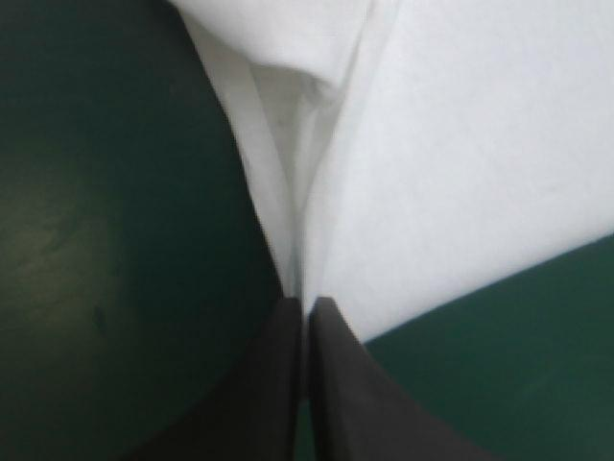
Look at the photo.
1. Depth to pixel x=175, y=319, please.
14.5 cm
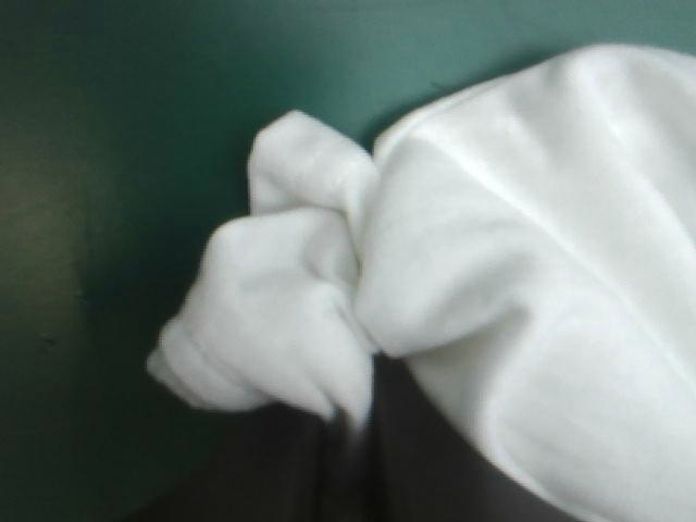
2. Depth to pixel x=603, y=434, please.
10.3 cm
